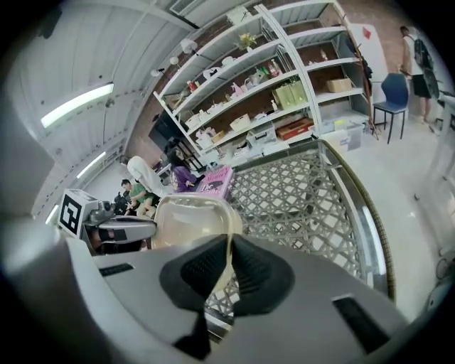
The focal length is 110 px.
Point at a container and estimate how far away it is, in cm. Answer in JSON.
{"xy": [240, 123], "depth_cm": 140.7}
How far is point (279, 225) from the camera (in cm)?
23.1
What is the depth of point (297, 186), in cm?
27.8
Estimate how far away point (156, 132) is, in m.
2.073
